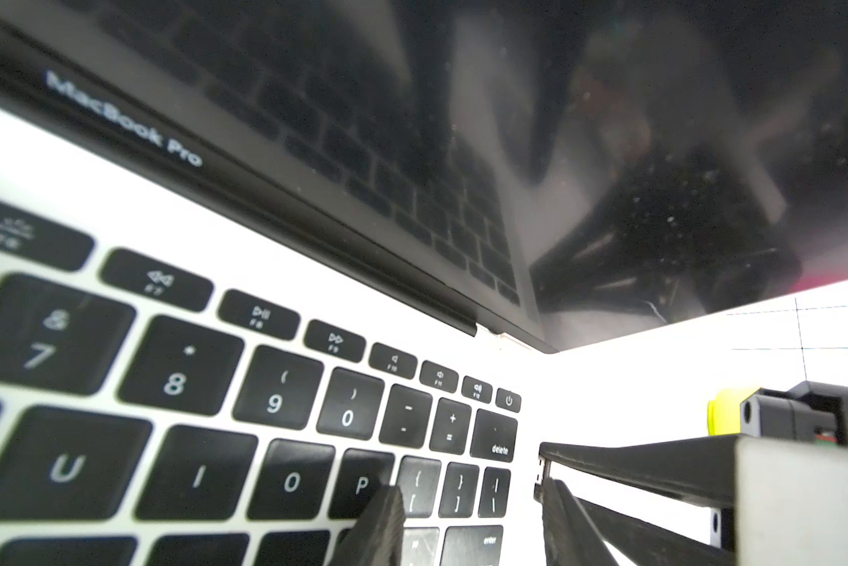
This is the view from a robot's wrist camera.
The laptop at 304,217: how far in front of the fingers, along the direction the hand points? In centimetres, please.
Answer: 2.0 cm
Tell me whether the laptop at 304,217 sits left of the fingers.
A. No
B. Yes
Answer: B
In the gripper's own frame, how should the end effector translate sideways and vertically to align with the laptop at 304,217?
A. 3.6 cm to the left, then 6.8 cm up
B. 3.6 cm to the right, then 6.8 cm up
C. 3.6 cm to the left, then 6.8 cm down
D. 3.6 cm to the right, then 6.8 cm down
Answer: A
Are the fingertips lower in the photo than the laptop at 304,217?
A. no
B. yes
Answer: B
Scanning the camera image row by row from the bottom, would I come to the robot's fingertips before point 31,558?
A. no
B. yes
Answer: A
